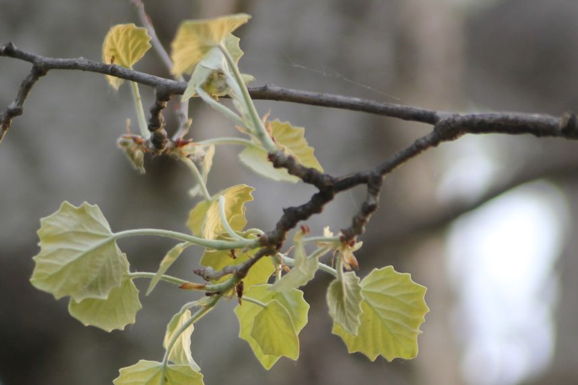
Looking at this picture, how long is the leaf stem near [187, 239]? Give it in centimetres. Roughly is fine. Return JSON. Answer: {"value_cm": 4}
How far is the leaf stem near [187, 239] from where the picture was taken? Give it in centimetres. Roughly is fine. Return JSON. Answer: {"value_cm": 38}
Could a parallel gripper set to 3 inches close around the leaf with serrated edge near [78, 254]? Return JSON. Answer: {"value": true}
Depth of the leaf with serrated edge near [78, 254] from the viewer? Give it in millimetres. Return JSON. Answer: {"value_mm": 397}
